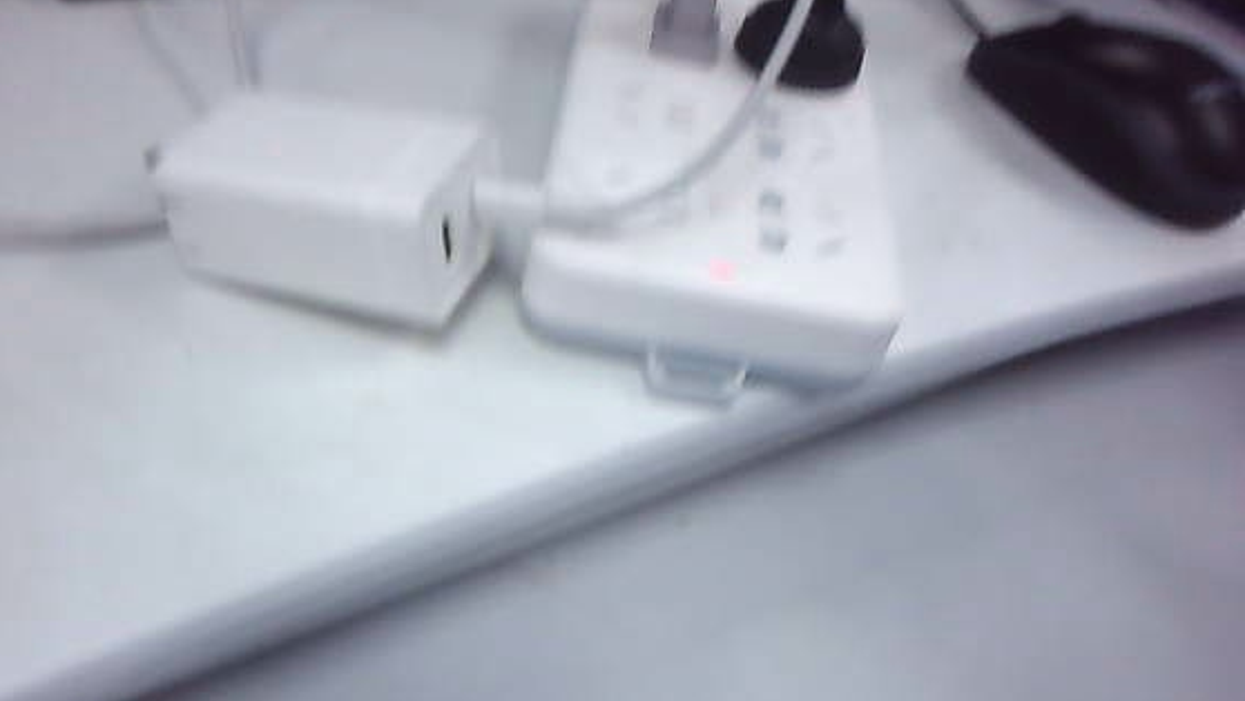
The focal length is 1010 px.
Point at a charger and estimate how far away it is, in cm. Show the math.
Pixel: (331, 204)
Opposite edges: (153, 165), (489, 233)
Size in the image = √((489 - 153)² + (233 - 165)²) = 343 px
True size ≈ 7.6 cm
Depth = focal length × true size / size in the image = 1010 × 7.6 / 343 = 22.4 cm
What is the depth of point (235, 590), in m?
0.19
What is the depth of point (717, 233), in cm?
23.6
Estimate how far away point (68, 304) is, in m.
0.23
